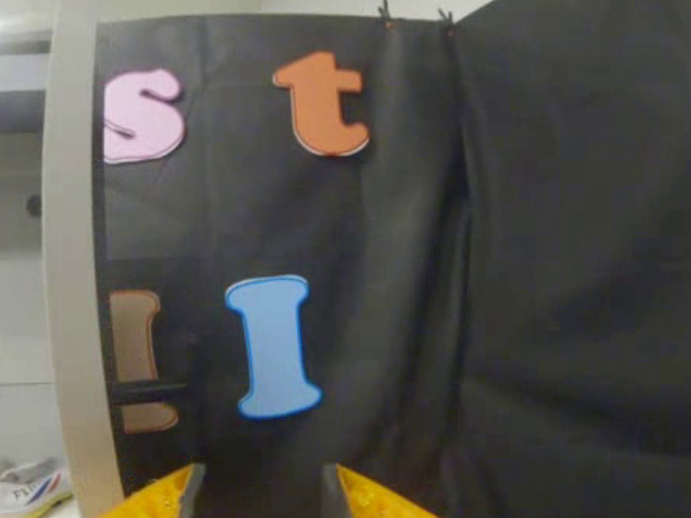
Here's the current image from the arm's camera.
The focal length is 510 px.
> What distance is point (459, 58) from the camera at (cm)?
roughly 96.6 cm
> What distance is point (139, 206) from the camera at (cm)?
roughly 88.1 cm
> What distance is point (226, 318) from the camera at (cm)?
roughly 87.4 cm
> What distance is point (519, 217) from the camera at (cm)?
roughly 83.9 cm
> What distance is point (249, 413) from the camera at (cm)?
roughly 86.3 cm
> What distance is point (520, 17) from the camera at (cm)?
roughly 80.7 cm
